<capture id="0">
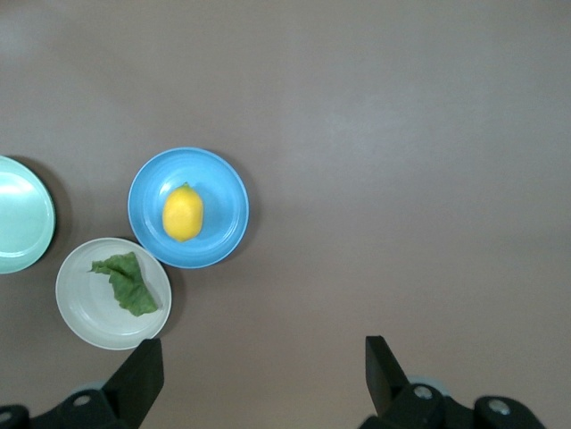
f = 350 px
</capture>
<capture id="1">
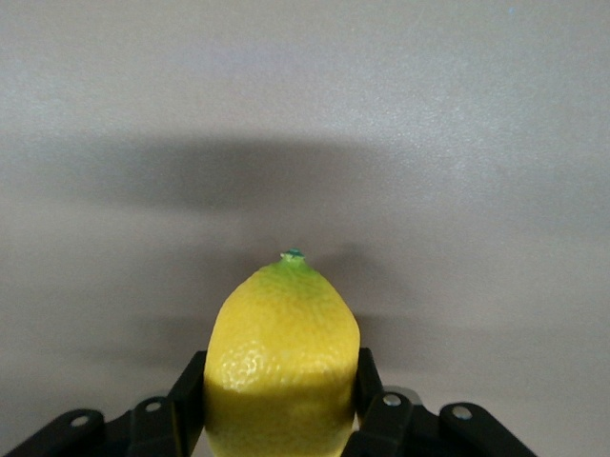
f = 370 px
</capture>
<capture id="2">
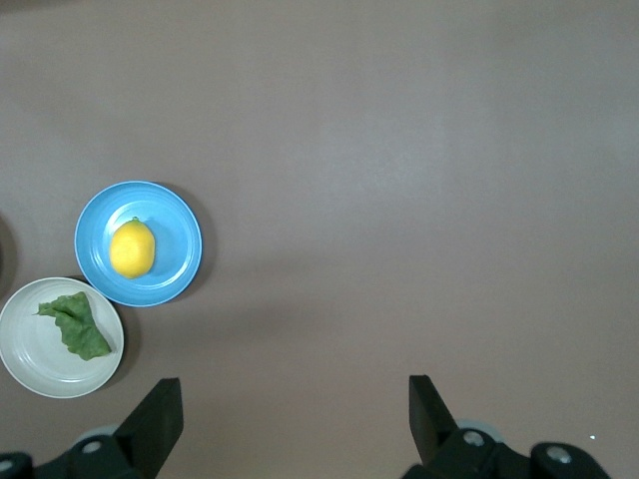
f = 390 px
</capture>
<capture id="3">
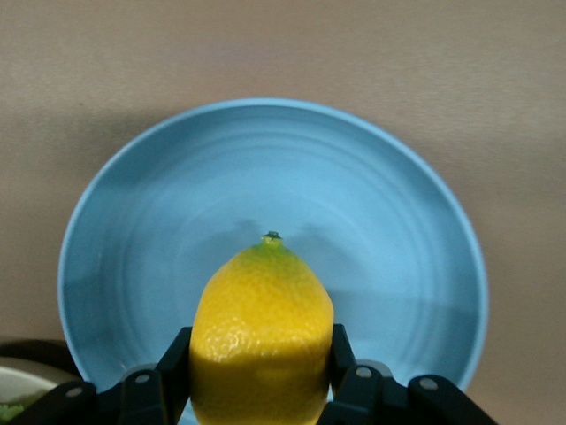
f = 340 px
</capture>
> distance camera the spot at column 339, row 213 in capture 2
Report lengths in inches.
It's about 24.5 inches away.
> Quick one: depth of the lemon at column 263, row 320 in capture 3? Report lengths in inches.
I'd say 4.7 inches.
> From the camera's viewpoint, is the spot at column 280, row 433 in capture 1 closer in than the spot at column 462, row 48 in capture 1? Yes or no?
Yes
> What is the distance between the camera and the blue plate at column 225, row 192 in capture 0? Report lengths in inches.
It's about 22.5 inches away.
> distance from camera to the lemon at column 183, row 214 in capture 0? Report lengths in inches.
That's 20.5 inches.
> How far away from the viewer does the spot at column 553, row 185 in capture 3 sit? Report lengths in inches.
It's roughly 6.4 inches from the lens.
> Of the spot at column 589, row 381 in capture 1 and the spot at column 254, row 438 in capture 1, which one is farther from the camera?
Farther: the spot at column 589, row 381 in capture 1
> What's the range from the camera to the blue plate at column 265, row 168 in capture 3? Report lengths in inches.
Somewhere near 6.4 inches.
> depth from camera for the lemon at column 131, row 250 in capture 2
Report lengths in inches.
22.0 inches or so.
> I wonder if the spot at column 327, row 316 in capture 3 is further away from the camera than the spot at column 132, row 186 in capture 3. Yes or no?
No
